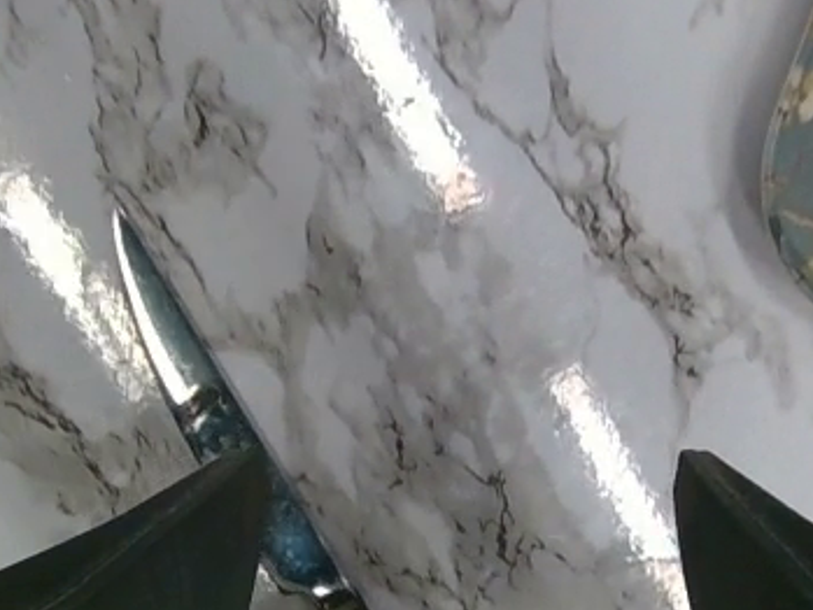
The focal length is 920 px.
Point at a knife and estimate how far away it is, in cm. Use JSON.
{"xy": [208, 413], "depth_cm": 24.3}
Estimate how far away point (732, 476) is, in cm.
13.1
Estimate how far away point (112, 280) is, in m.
0.231
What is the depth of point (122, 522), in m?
0.110
